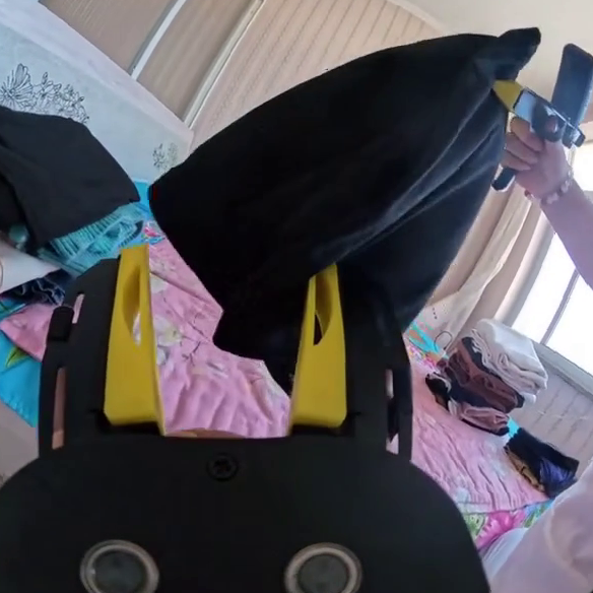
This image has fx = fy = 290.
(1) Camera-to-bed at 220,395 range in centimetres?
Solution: Roughly 48.6 cm from the viewpoint.
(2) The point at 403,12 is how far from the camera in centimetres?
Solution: That's 189.7 cm.
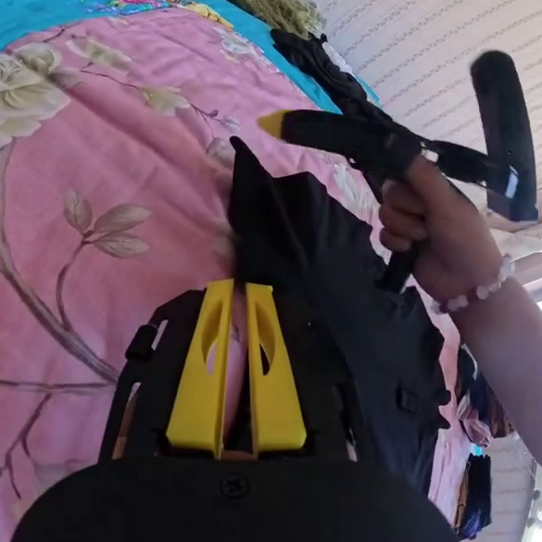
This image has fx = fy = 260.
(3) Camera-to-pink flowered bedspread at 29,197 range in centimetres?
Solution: Roughly 13.5 cm from the viewpoint.
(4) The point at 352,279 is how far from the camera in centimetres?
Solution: That's 38.0 cm.
